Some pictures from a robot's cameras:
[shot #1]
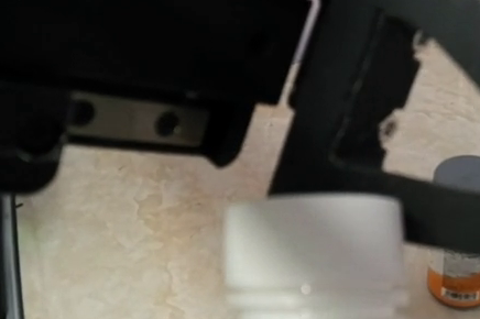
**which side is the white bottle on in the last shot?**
Right

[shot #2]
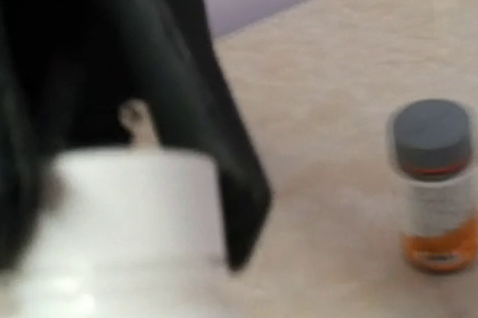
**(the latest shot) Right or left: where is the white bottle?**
Left

